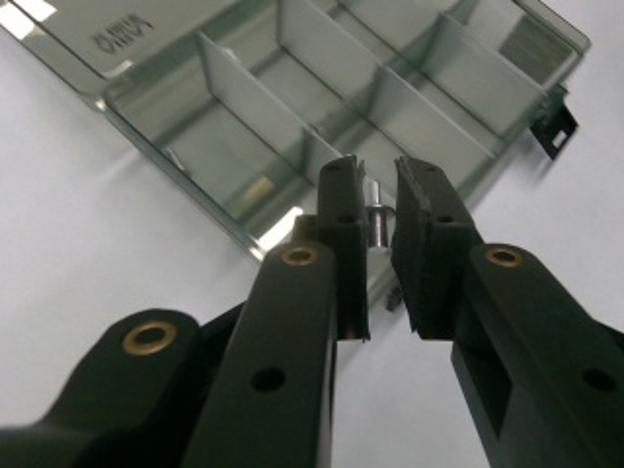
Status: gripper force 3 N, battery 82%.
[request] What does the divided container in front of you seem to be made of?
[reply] It seems to be made of clear, slightly tinted plastic.
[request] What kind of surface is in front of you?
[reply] A plain, whitish surface
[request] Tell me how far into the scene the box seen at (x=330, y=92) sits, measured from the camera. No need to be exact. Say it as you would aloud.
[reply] two hundred twenty-seven millimetres
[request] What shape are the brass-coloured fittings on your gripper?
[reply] Round, like rings
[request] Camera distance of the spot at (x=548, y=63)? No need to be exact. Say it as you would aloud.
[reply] two hundred twenty-four millimetres
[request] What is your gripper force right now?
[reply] 3 N
